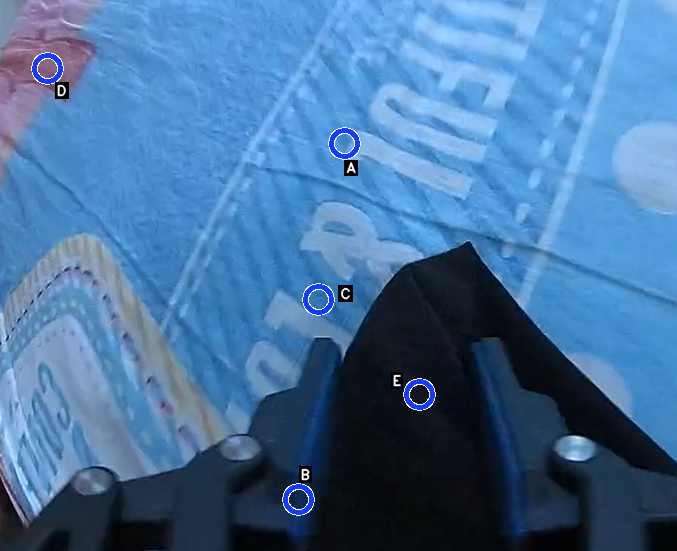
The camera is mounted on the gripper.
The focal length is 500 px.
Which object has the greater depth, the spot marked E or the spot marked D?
spot marked D
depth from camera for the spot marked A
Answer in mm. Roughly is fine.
178
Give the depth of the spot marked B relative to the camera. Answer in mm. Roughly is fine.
75
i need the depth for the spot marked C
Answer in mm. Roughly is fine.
165
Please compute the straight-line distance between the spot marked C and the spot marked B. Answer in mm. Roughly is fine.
94
